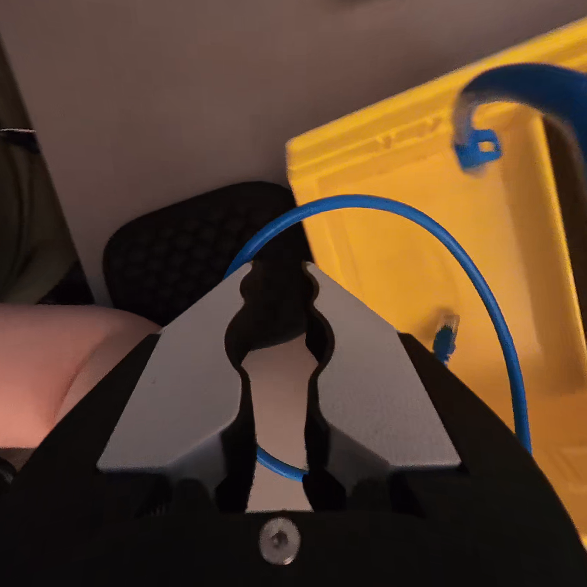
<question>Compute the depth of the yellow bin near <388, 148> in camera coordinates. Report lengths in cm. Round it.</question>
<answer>About 19 cm.</answer>
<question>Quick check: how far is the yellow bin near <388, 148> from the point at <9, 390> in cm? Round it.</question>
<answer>The distance is about 27 cm.</answer>
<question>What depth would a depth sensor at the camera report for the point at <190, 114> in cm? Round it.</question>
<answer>It's roughly 27 cm from the lens.</answer>
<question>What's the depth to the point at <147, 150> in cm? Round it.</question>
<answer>Roughly 28 cm from the viewpoint.</answer>
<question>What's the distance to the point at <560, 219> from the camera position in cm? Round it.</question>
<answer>The depth is 23 cm.</answer>
